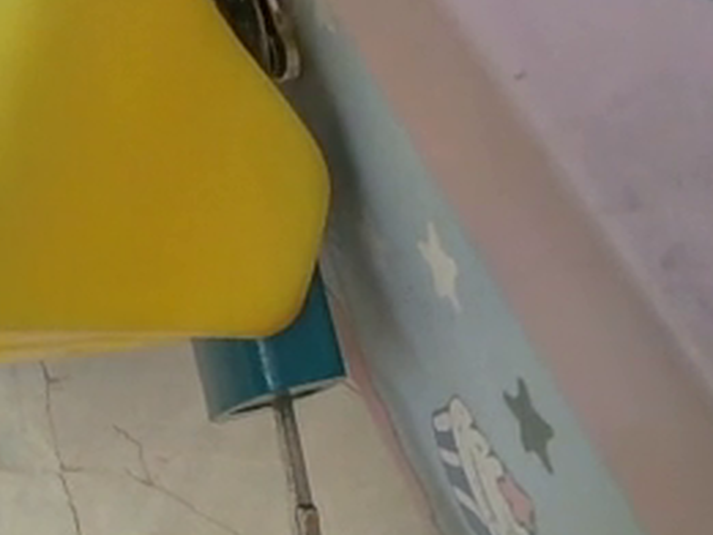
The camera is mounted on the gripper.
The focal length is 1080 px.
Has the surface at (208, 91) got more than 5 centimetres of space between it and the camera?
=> Yes
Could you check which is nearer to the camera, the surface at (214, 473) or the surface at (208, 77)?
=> The surface at (208, 77)
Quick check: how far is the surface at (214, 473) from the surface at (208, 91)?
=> 9.5 centimetres
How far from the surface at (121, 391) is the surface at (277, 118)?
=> 9.5 centimetres
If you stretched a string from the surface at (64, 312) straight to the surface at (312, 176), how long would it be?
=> 2.8 centimetres
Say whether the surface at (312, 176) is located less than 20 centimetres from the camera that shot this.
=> Yes
